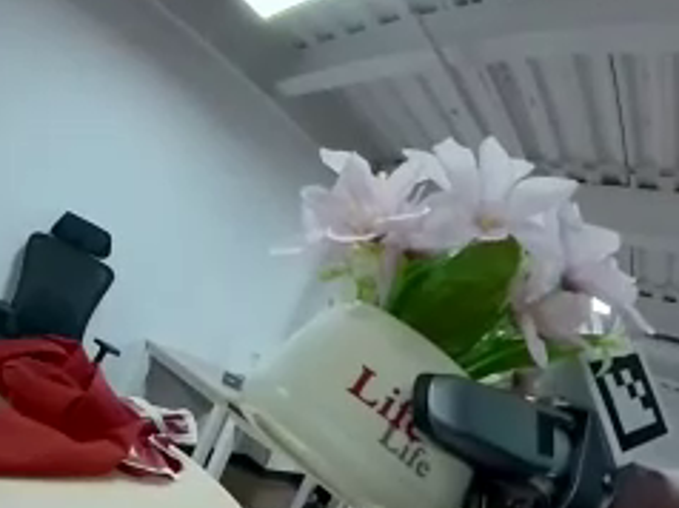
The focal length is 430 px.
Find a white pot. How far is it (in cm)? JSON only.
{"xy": [335, 400], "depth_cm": 18.0}
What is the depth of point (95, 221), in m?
2.336
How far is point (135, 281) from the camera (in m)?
2.590
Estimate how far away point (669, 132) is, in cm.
194.7
